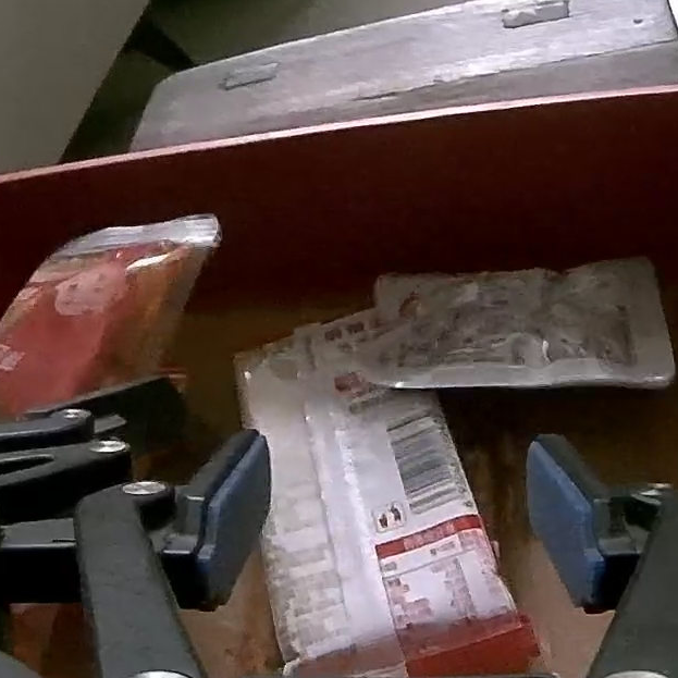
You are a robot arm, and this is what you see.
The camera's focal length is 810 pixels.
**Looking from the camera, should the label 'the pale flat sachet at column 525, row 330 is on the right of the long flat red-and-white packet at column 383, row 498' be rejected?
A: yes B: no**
B

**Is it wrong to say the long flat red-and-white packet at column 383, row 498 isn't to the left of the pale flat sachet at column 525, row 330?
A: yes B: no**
A

